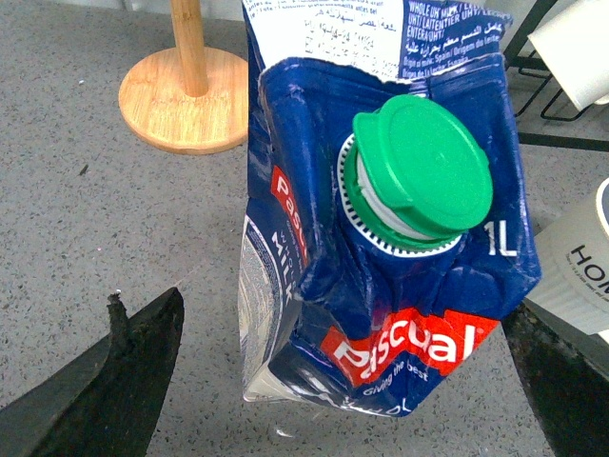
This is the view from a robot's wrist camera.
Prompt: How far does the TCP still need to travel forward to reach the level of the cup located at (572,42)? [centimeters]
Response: About 25.3 centimeters.

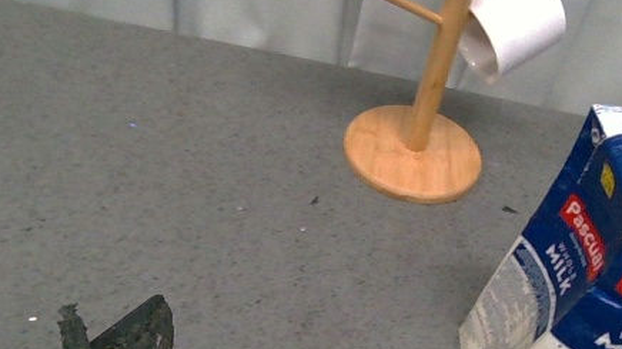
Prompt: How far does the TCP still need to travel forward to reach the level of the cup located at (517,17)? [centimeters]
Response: About 37.2 centimeters.

